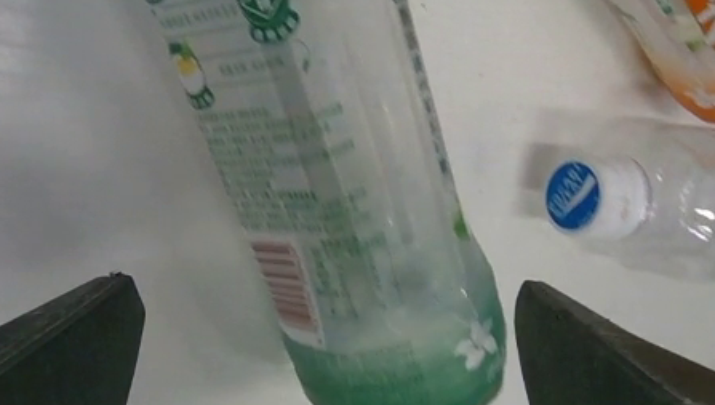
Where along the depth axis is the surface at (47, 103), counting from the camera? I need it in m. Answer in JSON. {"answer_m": 0.177}
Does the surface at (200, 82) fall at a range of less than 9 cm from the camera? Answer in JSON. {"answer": false}
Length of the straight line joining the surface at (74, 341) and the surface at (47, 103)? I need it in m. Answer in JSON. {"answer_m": 0.086}
